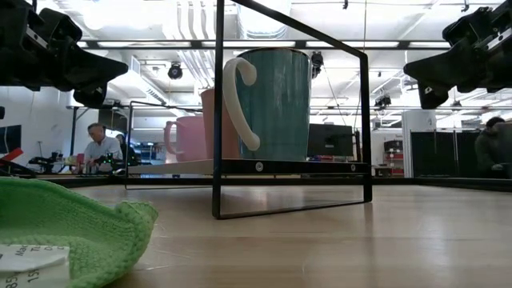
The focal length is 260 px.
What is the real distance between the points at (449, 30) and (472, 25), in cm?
4.1
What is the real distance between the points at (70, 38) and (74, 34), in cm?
0.9
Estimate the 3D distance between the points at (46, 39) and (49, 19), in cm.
3.6
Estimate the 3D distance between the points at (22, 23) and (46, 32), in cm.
8.4
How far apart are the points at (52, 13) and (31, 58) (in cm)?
11.5
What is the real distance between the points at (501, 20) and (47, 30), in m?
0.60
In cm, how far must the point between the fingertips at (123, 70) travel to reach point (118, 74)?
0.9
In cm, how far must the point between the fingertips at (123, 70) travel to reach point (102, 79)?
3.4
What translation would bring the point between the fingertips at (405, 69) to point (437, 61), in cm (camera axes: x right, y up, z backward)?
3.8, 0.7, 1.4
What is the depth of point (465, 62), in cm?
35.3
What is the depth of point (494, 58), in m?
0.36
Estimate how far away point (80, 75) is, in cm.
36.0
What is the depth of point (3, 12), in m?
0.37
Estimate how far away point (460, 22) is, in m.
0.39
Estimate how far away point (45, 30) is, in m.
0.37
